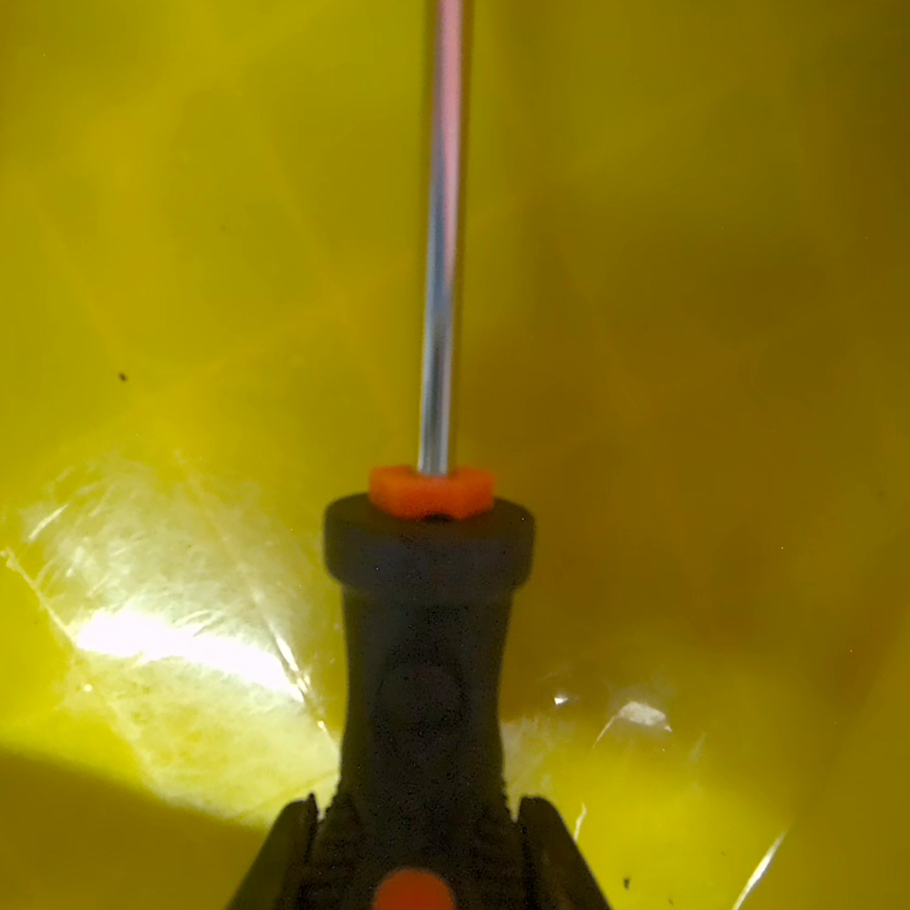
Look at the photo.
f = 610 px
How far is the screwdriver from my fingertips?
around 2.7 cm
